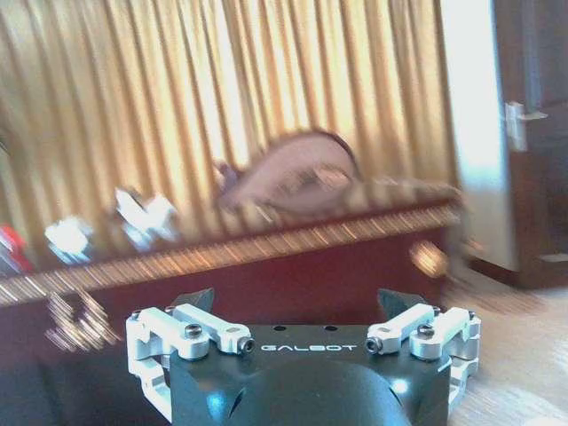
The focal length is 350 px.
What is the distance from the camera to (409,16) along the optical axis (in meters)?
2.605

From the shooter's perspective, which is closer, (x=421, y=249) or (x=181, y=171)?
(x=421, y=249)

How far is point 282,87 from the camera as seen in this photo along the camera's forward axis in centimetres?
262.8

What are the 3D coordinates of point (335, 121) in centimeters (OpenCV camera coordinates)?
(41.7, -72.5, 267.7)

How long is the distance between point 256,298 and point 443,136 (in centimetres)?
266.2

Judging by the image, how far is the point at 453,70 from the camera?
220.0 cm

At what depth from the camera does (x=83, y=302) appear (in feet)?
1.769

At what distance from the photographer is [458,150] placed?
2.301 metres

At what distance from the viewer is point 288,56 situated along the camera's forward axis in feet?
8.513

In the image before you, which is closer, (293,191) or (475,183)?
(293,191)

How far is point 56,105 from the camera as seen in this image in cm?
251.1

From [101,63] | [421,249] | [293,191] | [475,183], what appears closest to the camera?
[421,249]

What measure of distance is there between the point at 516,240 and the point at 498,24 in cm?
112.6

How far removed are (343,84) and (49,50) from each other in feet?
7.074

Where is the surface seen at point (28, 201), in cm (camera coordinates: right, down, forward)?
(-190.1, -10.5, 258.7)

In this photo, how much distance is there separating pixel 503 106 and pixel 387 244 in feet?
5.617

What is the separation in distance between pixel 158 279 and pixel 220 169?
1641 mm

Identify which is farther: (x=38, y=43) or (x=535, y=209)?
(x=38, y=43)

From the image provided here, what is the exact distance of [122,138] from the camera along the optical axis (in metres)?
2.574

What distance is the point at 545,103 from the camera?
1.720m

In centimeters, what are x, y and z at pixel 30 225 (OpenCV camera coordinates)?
(-190.4, 8.3, 260.9)

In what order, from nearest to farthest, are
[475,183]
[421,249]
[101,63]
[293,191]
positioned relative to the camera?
1. [421,249]
2. [293,191]
3. [475,183]
4. [101,63]

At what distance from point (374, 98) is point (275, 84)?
2.509 feet
